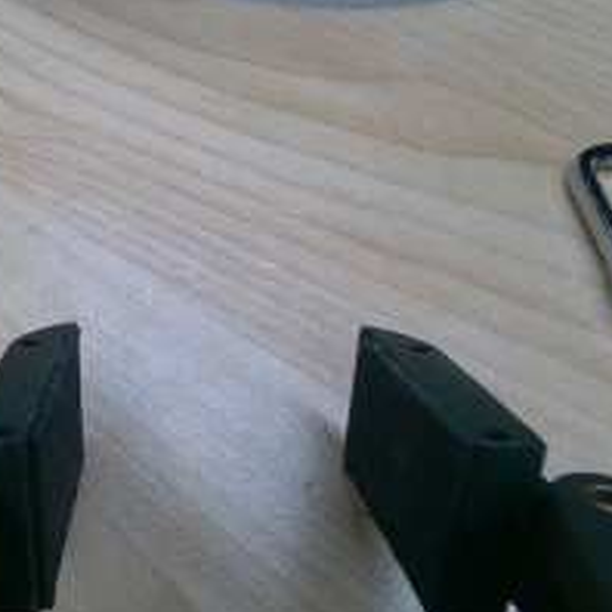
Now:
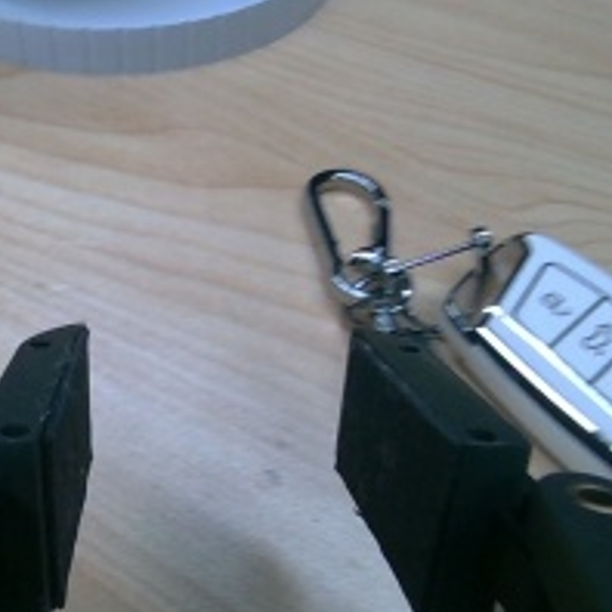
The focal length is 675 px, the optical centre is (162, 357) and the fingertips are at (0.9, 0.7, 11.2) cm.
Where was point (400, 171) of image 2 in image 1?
out of view
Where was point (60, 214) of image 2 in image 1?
[259, 173]
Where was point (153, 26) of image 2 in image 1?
out of view
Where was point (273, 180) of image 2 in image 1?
[525, 152]
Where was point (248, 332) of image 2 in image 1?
[512, 346]
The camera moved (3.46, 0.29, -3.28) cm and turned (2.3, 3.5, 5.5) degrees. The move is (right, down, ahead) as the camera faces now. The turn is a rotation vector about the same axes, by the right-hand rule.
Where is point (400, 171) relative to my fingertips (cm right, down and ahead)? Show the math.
In image 1: out of view, so can't triangulate
Depth by eye ≈ 18.6 cm
Right of the camera = (x − centre x) × depth / focal length = (400 − 162) × 18.6 / 675 = 6.6 cm
Down from the camera = (y − centre y) × depth / focal length = (171 − 357) × 18.6 / 675 = -5.1 cm
From the fingertips = (right, down, depth) − fingertips = (6.6, -5.1, 18.6) − (0.9, 0.7, 11.2) = (5.7, -5.8, 7.4) cm
If I closed now, would that point be between the fingertips? no
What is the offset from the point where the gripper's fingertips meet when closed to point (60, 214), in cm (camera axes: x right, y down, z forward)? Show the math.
In image 1: (259, 173)
Lens distortion: small
Without the rotation = (259, 173) rotated by (-2.3, -3.5, -5.5) degrees = (200, 196)
Disparity in x = 200 − 60 = 140 px
Pixels from centre = 200 − 162 = 38 px
Depth = (focal length × move right − pixels from centre × move ahead) / disparity = (675 × 3.46 − 38 × (-3.28)) / 140 = (2335.5 − (-124.64)) / 140 = 2460.14 / 140 = 17.6 cm
Right of the camera = (x − centre x) × depth / focal length = (60 − 162) × 17.6 / 675 = -2.7 cm
Down from the camera = (y − centre y) × depth / focal length = (214 − 357) × 17.6 / 675 = -3.7 cm
From the fingertips = (right, down, depth) − fingertips = (-2.7, -3.7, 17.6) − (0.9, 0.7, 11.2) = (-3.6, -4.4, 6.4) cm
If I closed now, would that point be between the fingertips? no
